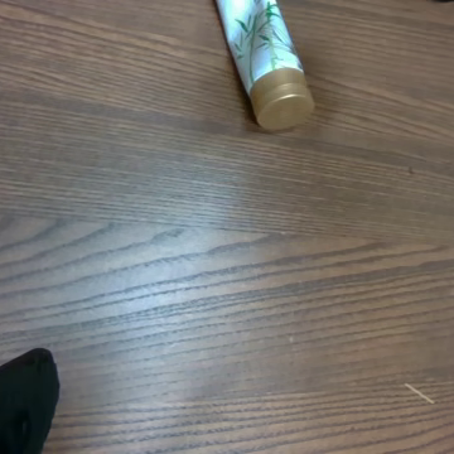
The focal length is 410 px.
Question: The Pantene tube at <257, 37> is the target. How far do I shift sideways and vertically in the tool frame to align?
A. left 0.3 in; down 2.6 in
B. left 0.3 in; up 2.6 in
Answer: B

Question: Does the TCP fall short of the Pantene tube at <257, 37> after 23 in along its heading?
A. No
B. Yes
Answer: A

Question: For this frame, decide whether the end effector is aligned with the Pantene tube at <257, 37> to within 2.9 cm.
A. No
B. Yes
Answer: A

